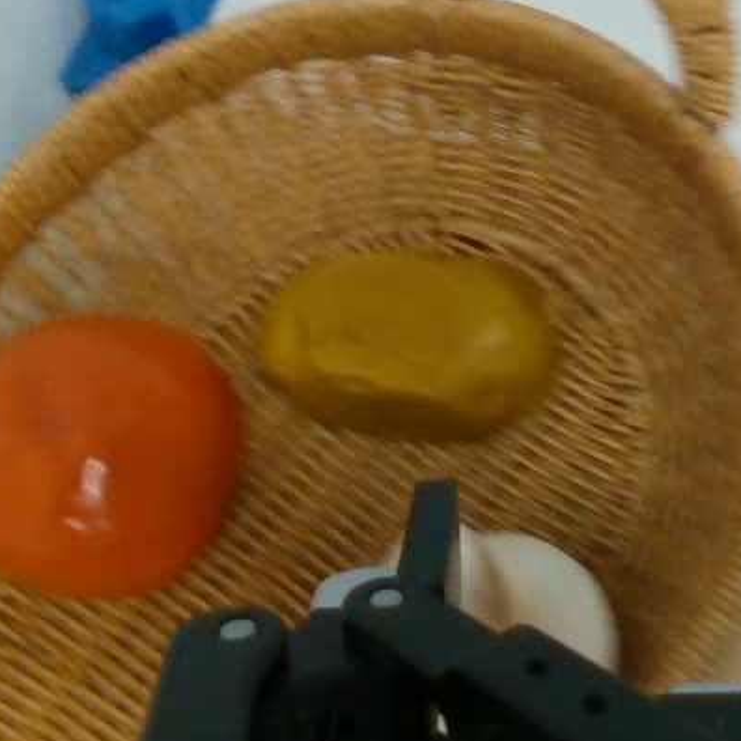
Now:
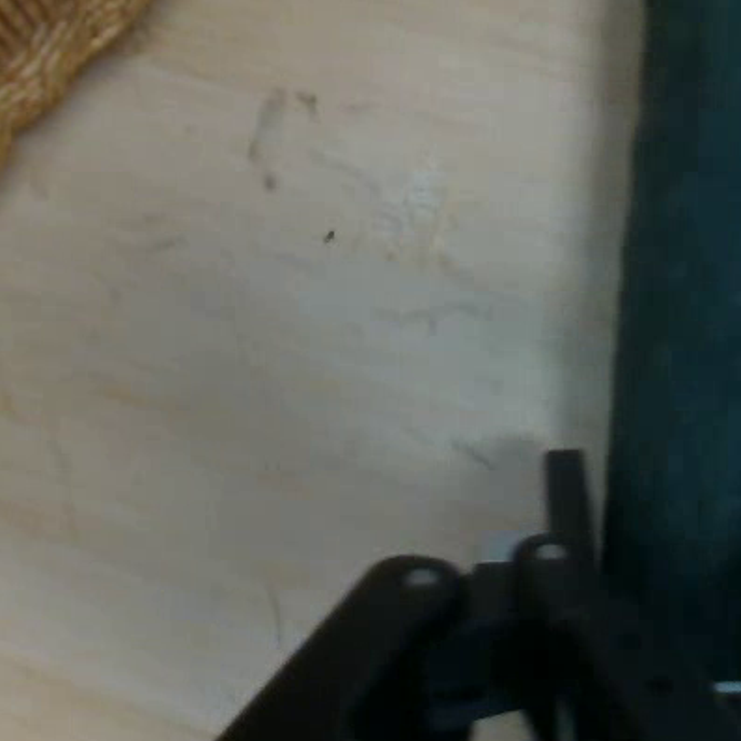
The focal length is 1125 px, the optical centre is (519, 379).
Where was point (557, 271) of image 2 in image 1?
out of view
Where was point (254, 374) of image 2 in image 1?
out of view
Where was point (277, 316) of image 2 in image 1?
out of view
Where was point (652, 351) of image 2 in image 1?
out of view
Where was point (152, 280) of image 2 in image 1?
out of view
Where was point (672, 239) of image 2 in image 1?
out of view
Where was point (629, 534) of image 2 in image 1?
out of view
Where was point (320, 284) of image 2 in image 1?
out of view
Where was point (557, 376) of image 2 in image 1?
out of view
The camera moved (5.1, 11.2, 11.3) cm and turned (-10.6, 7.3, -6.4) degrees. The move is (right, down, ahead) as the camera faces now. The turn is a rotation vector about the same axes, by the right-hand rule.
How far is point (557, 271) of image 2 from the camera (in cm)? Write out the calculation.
In image 1: out of view, so can't triangulate
Depth by eye ≈ 22.7 cm
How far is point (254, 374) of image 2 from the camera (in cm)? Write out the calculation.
In image 1: out of view, so can't triangulate
Depth by eye ≈ 22.4 cm
